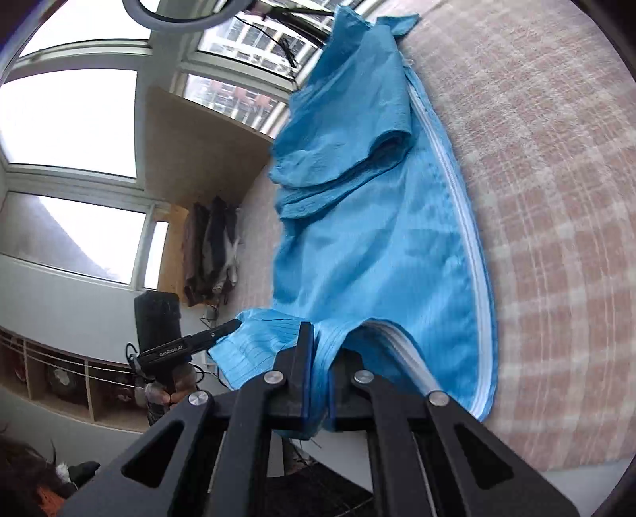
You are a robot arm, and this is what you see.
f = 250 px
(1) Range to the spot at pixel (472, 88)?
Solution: Approx. 14.6 centimetres.
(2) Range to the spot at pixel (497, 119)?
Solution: Approx. 13.0 centimetres.
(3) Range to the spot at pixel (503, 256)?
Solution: Approx. 12.8 centimetres.
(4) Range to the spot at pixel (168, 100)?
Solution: Approx. 43.0 centimetres.
